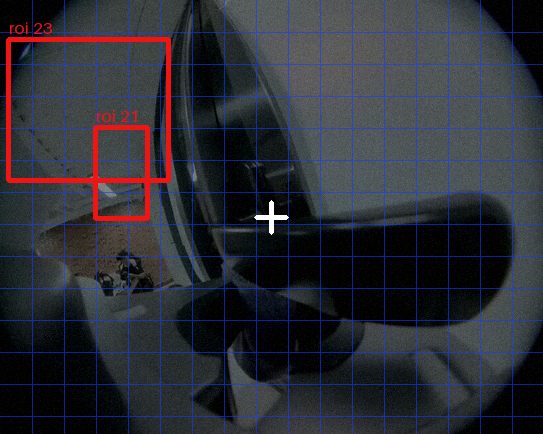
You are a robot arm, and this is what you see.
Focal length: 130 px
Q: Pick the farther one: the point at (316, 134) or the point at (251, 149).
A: The point at (251, 149)
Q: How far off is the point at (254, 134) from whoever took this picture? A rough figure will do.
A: 10 cm
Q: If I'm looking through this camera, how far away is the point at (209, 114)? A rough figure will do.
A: 12 cm
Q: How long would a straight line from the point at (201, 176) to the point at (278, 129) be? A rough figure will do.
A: 8 cm
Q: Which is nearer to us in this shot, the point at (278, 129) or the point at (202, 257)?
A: The point at (278, 129)
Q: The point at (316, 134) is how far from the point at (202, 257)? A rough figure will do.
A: 17 cm
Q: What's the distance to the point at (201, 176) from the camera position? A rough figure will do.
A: 11 cm
